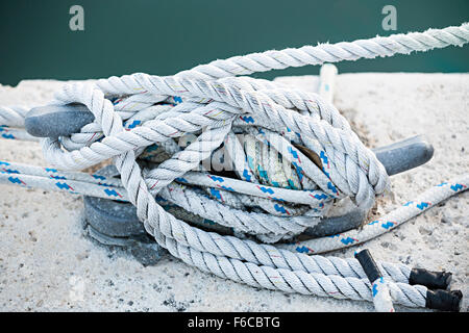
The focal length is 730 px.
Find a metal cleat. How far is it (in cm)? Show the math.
Pixel: (125, 216)
Edge pixels: (28, 129), (422, 163)
Span in pixels = √((422 − 28)² + (163 − 129)²) = 395 px
Physical span ≈ 40.0 cm
Depth = focal length × physical span ÷ span in pixels = 730 × 40.0 ÷ 395 = 73.9 cm
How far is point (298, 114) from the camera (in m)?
0.696
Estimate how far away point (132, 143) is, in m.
0.694
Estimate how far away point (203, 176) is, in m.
0.730
